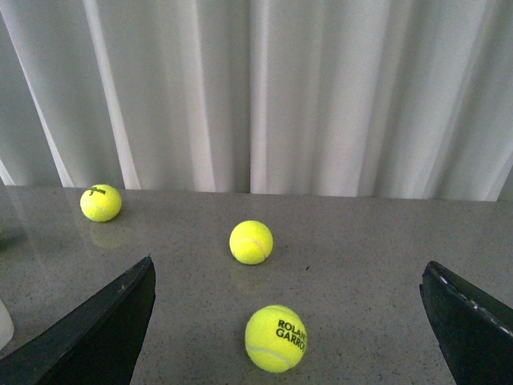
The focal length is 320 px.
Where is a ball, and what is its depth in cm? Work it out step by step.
Position in the image: (276, 340)
Edge pixels: (248, 352), (303, 325)
Size in pixels = √((303 - 248)² + (352 - 325)²) = 61 px
Physical size ≈ 6.5 cm
Depth = focal length · physical size / size in pixels = 320 · 6.5 / 61 = 34.1 cm
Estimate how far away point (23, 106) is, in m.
0.64
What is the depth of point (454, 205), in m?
0.66
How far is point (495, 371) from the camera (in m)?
0.07
